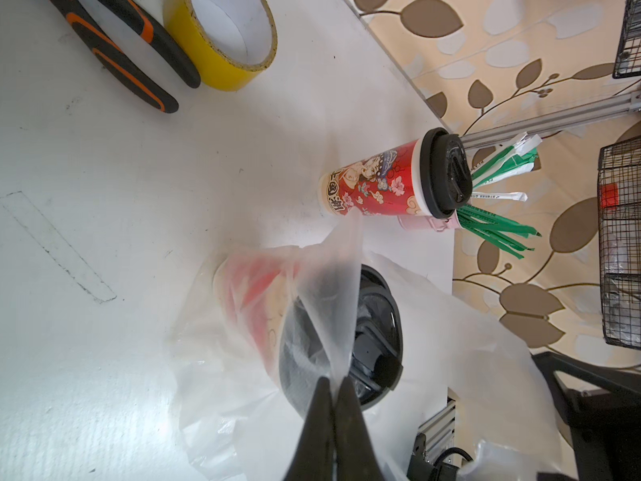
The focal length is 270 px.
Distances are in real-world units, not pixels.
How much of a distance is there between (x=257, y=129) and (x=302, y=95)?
9.3 cm

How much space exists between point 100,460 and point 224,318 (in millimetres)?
127

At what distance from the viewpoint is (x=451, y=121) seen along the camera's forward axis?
73.1 centimetres

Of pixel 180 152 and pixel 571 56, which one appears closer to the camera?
pixel 180 152

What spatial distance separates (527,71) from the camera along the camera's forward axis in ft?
1.78

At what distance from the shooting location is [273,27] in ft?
0.89

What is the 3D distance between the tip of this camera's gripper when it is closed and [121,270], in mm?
214

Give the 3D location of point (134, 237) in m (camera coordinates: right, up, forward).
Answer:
(-0.155, 0.002, 0.233)

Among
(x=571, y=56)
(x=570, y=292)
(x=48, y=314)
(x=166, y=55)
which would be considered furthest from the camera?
(x=570, y=292)

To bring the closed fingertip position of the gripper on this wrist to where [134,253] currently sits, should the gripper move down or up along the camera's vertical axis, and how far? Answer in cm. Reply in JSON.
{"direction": "up", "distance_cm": 4.0}

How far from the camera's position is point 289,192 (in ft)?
1.13

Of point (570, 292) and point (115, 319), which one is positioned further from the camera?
point (570, 292)

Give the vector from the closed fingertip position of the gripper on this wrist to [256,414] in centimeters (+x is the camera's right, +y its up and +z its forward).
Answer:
(-7.4, -12.6, 20.0)

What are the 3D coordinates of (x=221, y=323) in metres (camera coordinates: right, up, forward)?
(-0.098, -0.078, 0.274)

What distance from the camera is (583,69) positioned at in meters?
0.51

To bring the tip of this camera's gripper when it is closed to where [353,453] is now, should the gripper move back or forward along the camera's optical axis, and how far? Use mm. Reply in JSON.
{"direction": "back", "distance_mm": 33}

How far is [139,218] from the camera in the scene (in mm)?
236

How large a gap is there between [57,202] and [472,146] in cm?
89.8

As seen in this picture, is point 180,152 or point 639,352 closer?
point 180,152

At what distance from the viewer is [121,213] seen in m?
0.23

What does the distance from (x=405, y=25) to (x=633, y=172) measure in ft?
1.75

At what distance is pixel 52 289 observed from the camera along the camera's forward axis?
20.0cm

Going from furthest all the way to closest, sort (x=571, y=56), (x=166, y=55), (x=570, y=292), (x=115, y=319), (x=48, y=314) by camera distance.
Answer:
(x=570, y=292) > (x=571, y=56) > (x=166, y=55) > (x=115, y=319) > (x=48, y=314)

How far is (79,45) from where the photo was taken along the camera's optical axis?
0.696 feet

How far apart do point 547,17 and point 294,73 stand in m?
0.46

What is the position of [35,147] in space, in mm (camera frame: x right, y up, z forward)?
(-196, 60, 196)

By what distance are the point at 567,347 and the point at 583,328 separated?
0.180 ft
